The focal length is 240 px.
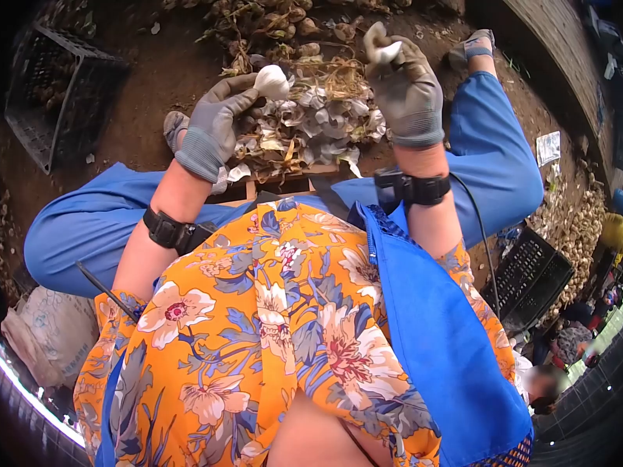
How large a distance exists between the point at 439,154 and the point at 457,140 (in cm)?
24.5

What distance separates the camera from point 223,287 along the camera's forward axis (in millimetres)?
152

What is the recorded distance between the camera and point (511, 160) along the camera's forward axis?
0.935 feet

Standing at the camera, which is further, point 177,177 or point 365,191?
point 365,191

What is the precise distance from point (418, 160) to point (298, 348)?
25.1 centimetres

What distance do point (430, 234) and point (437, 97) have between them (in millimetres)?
172

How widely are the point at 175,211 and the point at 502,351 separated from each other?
1.238ft

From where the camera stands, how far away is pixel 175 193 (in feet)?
0.796

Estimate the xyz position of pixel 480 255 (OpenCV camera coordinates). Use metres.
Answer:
(0.697, 0.096, 0.813)

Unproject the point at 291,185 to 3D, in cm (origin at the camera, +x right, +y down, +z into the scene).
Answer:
(-4.9, -11.6, 56.9)

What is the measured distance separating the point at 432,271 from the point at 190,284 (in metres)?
0.174

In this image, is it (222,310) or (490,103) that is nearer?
(222,310)

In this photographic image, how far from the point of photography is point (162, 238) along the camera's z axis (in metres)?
0.246

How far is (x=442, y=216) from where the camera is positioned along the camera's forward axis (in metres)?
0.274

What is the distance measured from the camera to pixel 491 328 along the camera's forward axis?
0.581 ft

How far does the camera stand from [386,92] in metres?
0.250

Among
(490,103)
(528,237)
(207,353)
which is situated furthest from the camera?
(528,237)

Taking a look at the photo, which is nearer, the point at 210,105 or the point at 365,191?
the point at 210,105

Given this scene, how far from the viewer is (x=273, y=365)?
12.6 cm

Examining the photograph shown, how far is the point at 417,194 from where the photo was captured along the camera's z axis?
0.279m

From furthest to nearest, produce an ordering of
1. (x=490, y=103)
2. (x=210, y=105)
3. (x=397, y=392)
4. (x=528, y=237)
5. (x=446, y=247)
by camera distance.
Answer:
(x=528, y=237) → (x=490, y=103) → (x=446, y=247) → (x=210, y=105) → (x=397, y=392)

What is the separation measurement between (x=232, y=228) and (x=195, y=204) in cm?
8.3

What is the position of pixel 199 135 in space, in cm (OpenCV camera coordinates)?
(-12.9, -11.0, 23.6)
